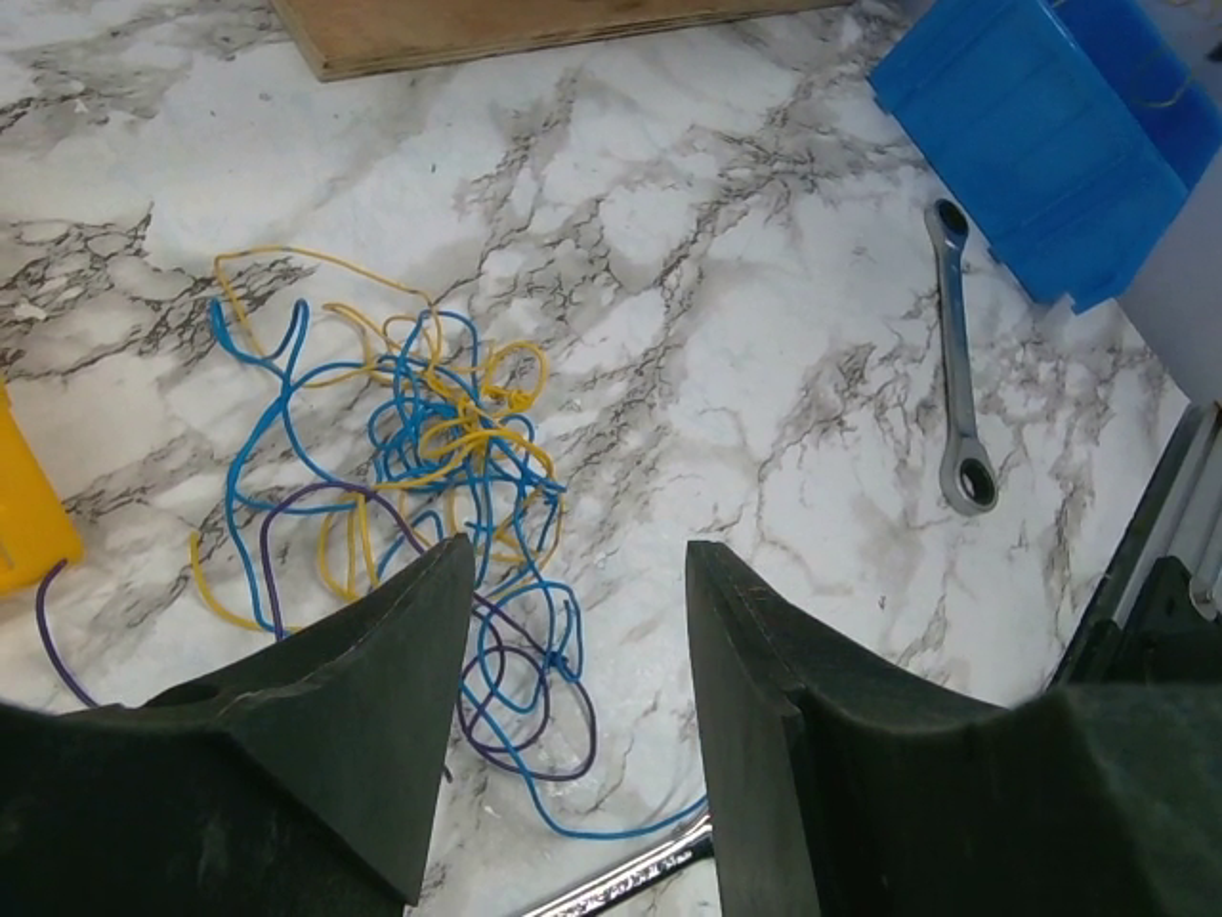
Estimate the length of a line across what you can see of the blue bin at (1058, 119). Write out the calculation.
Physical size ≈ 17.5 cm
Edges: (959, 199), (1165, 45)
Size in pixels = sqrt((1165 - 959)^2 + (199 - 45)^2) = 257 px
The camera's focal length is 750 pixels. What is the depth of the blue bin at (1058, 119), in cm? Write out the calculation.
Depth = focal length * physical size / size in pixels = 750 * 17.5 / 257 = 51.1 cm
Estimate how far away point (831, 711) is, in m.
0.06
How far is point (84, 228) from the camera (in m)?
0.26
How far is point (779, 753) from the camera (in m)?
0.07
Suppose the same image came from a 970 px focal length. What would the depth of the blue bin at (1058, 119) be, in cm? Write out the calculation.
Depth = focal length * physical size / size in pixels = 970 * 17.5 / 257 = 66.1 cm
